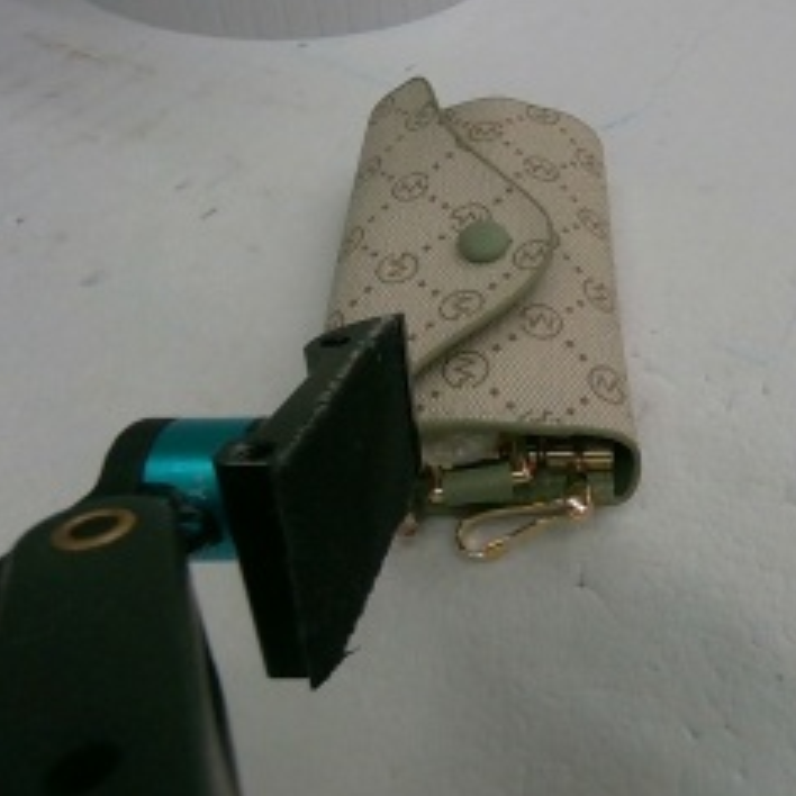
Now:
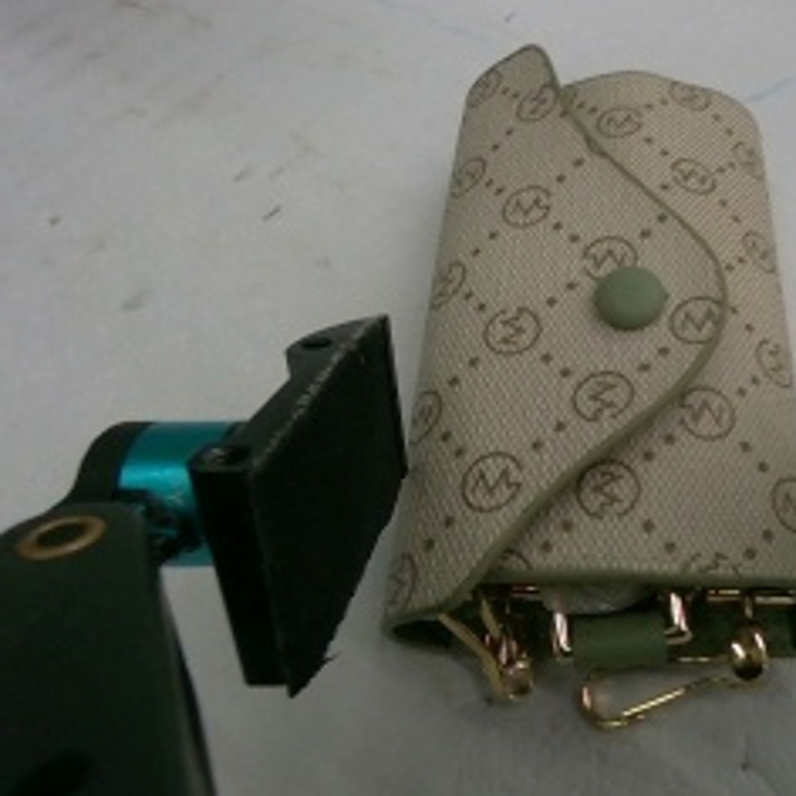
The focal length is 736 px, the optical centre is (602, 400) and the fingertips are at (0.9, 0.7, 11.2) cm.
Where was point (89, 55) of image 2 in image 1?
[47, 95]
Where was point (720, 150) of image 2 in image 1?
[564, 152]
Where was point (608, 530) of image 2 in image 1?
[465, 395]
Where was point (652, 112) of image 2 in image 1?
[511, 125]
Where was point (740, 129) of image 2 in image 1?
[582, 139]
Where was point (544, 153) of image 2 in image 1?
[425, 150]
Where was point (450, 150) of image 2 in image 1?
[355, 161]
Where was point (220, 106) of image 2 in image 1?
[164, 133]
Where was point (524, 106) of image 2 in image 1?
[411, 119]
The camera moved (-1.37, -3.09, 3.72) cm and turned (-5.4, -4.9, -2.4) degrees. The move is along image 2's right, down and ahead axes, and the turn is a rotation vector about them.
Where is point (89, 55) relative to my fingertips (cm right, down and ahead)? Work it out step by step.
Same point in image 1: (47, 95)
Lens distortion: small
With the camera's turn undone = (47, 95) rotated by (5.4, 4.9, 2.4) degrees = (132, 9)
Shift in y = 9 − 55 = -46 px
Pixels from centre = 9 − 400 = -391 px
Depth = (focal length × move down − pixels from centre × move ahead) ÷ shift = (736 × (-3.09) − (-391) × 3.72) ÷ (-46) = (-2274.24 − (-1454.52)) ÷ (-46) = -819.72 ÷ (-46) = 17.8 cm
Right of the camera ≈ -12.6 cm
Down from the camera ≈ -8.4 cm
From the fingertips = (right, down, depth) − fingertips = (-12.6, -8.4, 17.8) − (0.9, 0.7, 11.2) = (-13.5, -9.1, 6.6) cm
Between the fingers? no
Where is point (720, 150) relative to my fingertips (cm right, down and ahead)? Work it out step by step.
Same point in image 1: (564, 152)
Lens distortion: small
With the camera's turn undone = (564, 152) rotated by (5.4, 4.9, 2.4) degrees = (639, 72)
Shift in x = 639 − 720 = -81 px
Pixels from centre = 639 − 602 = 37 px
Depth = (focal length × move right − pixels from centre × move ahead) ÷ shift = (736 × (-1.37) − 37 × 3.72) ÷ (-81) = (-1008.32 − 137.64) ÷ (-81) = -1145.96 ÷ (-81) = 14.1 cm
Right of the camera = (x − centre x) × depth ÷ focal length = (720 − 602) × 14.1 ÷ 736 = 2.3 cm
Down from the camera = (y − centre y) × depth ÷ focal length = (150 − 400) × 14.1 ÷ 736 = -4.8 cm
From the fingertips = (right, down, depth) − fingertips = (2.3, -4.8, 14.1) − (0.9, 0.7, 11.2) = (1.4, -5.5, 2.9) cm
Between the fingers? no
